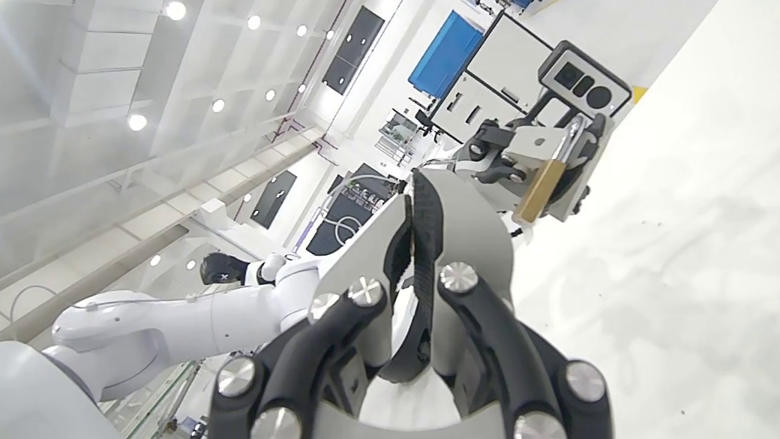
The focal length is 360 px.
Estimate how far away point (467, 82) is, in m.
2.002
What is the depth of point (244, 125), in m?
5.981
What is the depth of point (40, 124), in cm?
300.2
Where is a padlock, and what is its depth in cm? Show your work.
Pixel: (541, 183)
Endpoints: (522, 225), (581, 115)
Size in the image = √((581 − 522)² + (225 − 115)²) = 125 px
True size ≈ 6.3 cm
Distance = focal length × true size ÷ size in the image = 360 × 6.3 ÷ 125 = 18.1 cm
